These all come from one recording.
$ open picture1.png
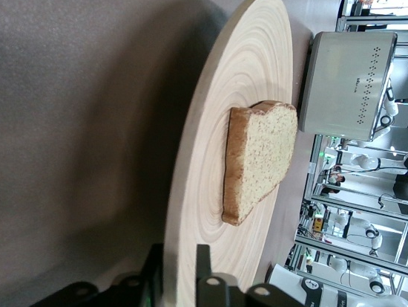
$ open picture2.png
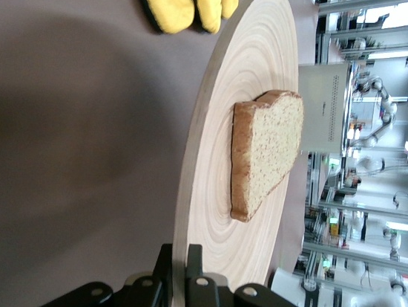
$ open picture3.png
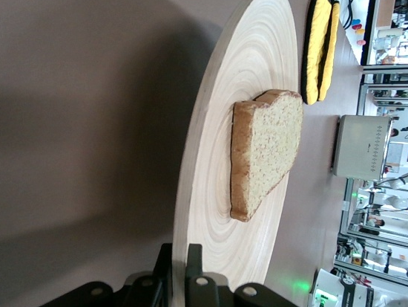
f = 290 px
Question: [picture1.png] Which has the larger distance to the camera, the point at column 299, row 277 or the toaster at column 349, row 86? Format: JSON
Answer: {"answer": "point at column 299, row 277"}

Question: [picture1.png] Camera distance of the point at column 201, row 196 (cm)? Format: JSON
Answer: {"answer_cm": 22.7}

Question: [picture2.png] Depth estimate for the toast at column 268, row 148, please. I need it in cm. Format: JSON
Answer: {"answer_cm": 28.1}

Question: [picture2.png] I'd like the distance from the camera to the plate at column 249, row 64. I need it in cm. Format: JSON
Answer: {"answer_cm": 23.6}

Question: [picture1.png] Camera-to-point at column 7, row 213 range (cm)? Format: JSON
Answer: {"answer_cm": 10.9}

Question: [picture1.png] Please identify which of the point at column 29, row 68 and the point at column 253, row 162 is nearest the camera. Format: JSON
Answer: {"answer": "point at column 29, row 68"}

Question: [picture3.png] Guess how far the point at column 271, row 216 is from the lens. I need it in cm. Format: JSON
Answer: {"answer_cm": 36.0}

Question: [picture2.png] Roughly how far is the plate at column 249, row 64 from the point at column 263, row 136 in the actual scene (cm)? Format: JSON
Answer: {"answer_cm": 6.8}

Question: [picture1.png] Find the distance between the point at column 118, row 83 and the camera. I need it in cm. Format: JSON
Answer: {"answer_cm": 15.2}

